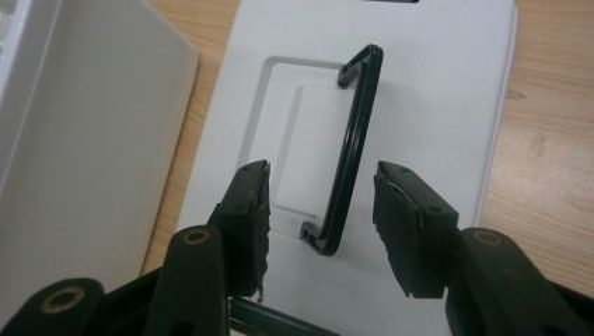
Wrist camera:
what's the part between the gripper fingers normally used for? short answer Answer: gripping to lift or pull something
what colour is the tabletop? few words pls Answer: light wood brown
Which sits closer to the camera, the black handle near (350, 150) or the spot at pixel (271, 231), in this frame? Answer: the black handle near (350, 150)
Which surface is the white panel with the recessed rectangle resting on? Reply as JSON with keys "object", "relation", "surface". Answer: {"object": "white panel", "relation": "on", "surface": "wooden table"}
